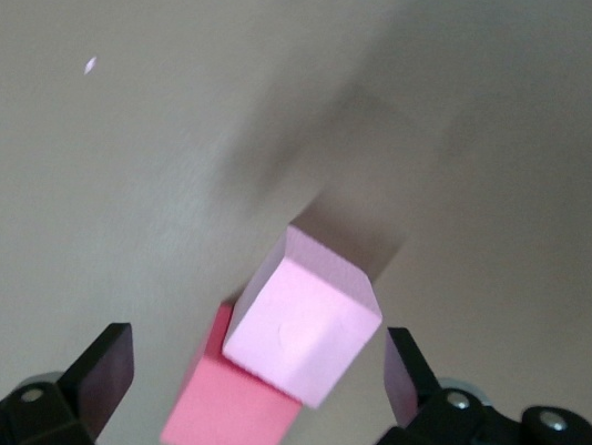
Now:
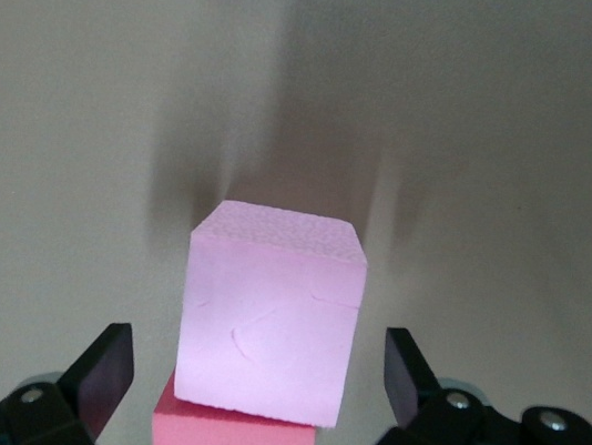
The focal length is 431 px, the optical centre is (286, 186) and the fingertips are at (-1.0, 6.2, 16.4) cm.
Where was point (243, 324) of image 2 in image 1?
[288, 323]
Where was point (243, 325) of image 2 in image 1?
[287, 324]
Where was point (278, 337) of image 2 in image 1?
[307, 341]
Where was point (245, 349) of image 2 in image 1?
[283, 340]
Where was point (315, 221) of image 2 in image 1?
[348, 266]
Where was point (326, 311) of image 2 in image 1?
[344, 336]
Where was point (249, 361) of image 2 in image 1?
[282, 349]
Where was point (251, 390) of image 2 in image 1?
[274, 367]
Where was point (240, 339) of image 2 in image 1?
[282, 332]
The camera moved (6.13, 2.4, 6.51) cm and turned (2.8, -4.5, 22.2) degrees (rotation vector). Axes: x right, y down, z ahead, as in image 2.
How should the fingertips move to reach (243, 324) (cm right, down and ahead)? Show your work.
Same point in image 1: (288, 323)
Lens distortion: small
With the camera's turn undone = (288, 323) rotated by (-2.8, 4.5, -22.2) degrees = (379, 329)
Parallax in x = 379 - 243 = 136 px
Pixels from centre = 379 - 286 = 93 px
Depth = (focal length * move right - pixels from centre * move ahead) / parallax = (431 * 6.13 - 93 * 6.51) / 136 = (2642.03 - 605.43) / 136 = 2036.6 / 136 = 15.0 cm
Right of the camera = (x - centre x) * depth / focal length = (243 - 286) * 15.0 / 431 = -1.5 cm
Down from the camera = (y - centre y) * depth / focal length = (324 - 186) * 15.0 / 431 = 4.8 cm
From the fingertips = (right, down, depth) - fingertips = (-1.5, 4.8, 15.0) - (-1.0, 6.2, 16.4) = (-0.5, -1.4, -1.4) cm
Between the fingers? maybe
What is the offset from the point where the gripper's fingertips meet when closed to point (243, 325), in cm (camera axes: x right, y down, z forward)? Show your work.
Same point in image 1: (287, 324)
Lens distortion: small
With the camera's turn undone = (287, 324) rotated by (-2.8, 4.5, -22.2) degrees = (378, 331)
Parallax in x = 378 - 243 = 135 px
Pixels from centre = 378 - 286 = 92 px
Depth = (focal length * move right - pixels from centre * move ahead) / parallax = (431 * 6.13 - 92 * 6.51) / 135 = (2642.03 - 598.92) / 135 = 2043.11 / 135 = 15.1 cm
Right of the camera = (x - centre x) * depth / focal length = (243 - 286) * 15.1 / 431 = -1.5 cm
Down from the camera = (y - centre y) * depth / focal length = (325 - 186) * 15.1 / 431 = 4.9 cm
From the fingertips = (right, down, depth) - fingertips = (-1.5, 4.9, 15.1) - (-1.0, 6.2, 16.4) = (-0.5, -1.3, -1.3) cm
Between the fingers? maybe
